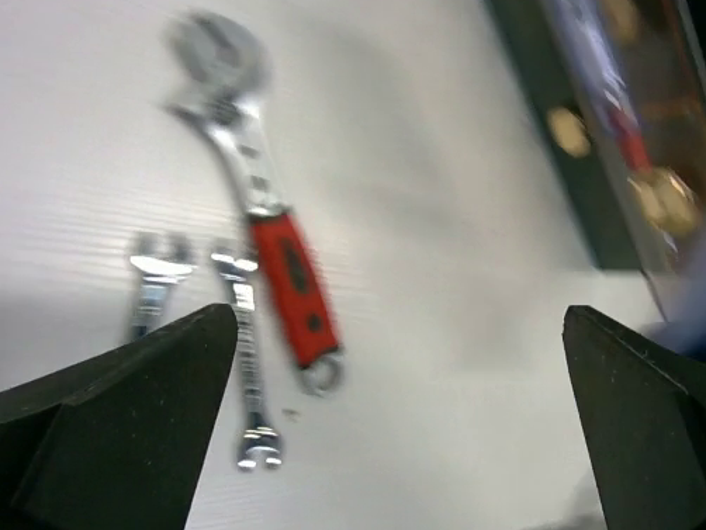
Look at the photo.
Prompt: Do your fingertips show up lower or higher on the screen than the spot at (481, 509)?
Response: In the picture, the fingertips appear higher than the spot at (481, 509).

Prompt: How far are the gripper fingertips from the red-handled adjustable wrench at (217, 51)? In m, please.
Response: The fingertips are 0.252 m from the red-handled adjustable wrench at (217, 51).

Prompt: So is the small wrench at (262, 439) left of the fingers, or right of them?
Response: That's left.

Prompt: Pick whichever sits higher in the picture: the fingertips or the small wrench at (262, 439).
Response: In the picture, the fingertips appear higher than the small wrench at (262, 439).

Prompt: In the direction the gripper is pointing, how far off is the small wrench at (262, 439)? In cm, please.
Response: 4.9 cm along the approach axis.

